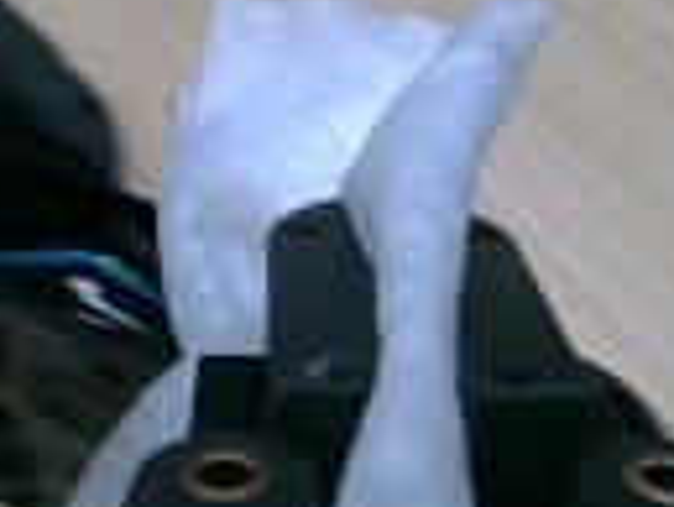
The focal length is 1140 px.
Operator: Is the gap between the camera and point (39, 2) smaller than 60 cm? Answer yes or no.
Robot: Yes.
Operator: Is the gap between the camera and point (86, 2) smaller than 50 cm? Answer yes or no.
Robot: Yes.
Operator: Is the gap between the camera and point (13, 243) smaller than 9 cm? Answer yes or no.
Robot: No.
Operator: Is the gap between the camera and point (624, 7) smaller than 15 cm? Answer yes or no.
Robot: No.
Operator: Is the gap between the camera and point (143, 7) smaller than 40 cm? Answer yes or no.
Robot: Yes.
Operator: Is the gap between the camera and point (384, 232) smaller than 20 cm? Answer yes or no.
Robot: Yes.
